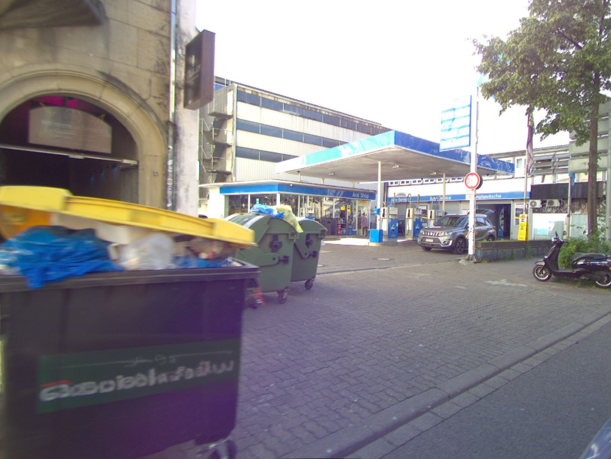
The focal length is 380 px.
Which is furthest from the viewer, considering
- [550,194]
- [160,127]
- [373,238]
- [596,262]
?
[550,194]

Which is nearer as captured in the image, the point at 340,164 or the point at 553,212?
the point at 340,164

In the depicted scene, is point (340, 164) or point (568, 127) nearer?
point (568, 127)

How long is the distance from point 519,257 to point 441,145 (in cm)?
544

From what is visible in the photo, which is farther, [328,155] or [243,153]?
[243,153]

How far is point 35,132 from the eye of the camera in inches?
237

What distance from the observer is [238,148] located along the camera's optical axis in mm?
29662

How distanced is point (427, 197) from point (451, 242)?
2306cm

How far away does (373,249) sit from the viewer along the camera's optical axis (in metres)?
15.9

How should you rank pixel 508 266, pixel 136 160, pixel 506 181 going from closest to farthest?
pixel 136 160 → pixel 508 266 → pixel 506 181

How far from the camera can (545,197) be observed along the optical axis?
29.0 m

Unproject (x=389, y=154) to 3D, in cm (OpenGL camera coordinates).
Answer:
(387, 330, -1725)

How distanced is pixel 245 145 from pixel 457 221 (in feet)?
60.1

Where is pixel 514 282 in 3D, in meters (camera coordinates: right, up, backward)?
(5.18, -1.26, -9.16)

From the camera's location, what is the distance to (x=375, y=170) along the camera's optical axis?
2252 cm

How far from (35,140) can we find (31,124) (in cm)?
24

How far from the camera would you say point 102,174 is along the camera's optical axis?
32.8 feet

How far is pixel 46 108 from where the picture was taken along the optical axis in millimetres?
6102

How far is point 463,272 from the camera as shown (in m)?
10.7

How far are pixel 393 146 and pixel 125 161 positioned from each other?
11419 millimetres

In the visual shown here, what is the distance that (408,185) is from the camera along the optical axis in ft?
127

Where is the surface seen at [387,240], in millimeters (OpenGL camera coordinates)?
(4070, -515, -18696)

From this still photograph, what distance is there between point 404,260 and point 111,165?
8.67 metres
